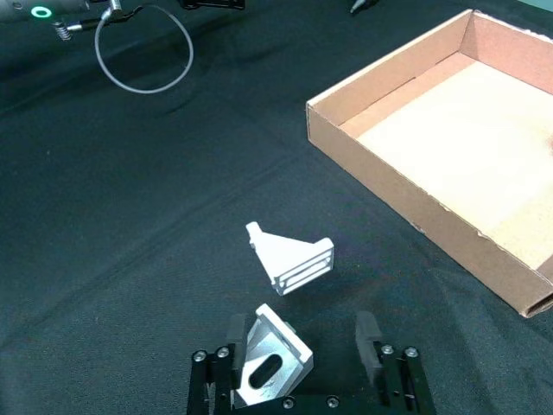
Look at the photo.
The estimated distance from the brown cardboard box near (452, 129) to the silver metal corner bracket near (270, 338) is 228 millimetres.
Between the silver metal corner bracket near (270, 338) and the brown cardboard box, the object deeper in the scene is the brown cardboard box.
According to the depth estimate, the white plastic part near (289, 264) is 195 millimetres from the camera.
